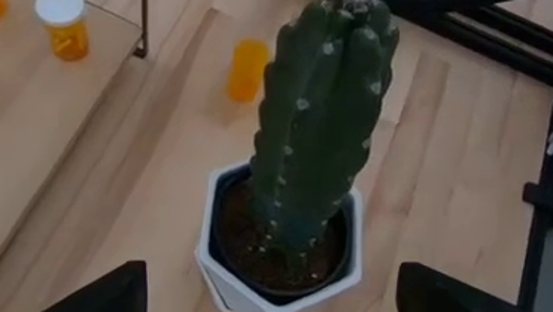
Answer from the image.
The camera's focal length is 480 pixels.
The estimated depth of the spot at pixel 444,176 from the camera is 24.1 inches.
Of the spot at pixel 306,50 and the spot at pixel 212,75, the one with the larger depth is the spot at pixel 212,75.
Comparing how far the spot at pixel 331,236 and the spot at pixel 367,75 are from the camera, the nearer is the spot at pixel 367,75.
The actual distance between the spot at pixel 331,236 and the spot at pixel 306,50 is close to 8.9 inches.
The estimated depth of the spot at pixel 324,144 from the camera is 9.3 inches.
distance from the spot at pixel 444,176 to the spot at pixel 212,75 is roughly 12.2 inches
